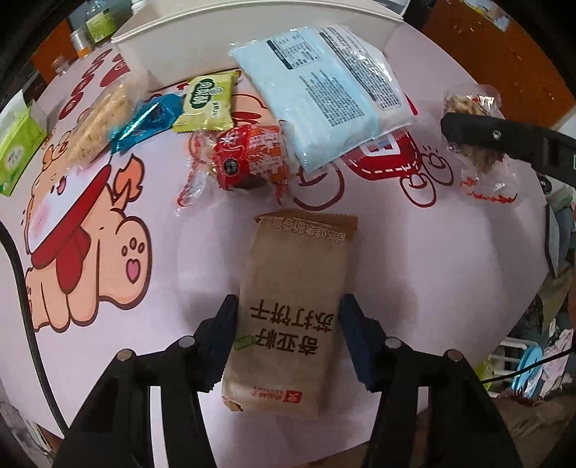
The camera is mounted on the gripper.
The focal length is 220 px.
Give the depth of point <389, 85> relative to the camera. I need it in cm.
Its depth is about 13.8cm.

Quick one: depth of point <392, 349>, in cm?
Maybe 7.3cm.

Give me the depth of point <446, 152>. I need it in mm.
Close to 176mm.

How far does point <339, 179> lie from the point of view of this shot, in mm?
I'd estimate 152mm.

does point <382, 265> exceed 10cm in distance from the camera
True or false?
true

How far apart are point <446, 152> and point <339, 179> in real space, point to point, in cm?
Approximately 14.5cm.

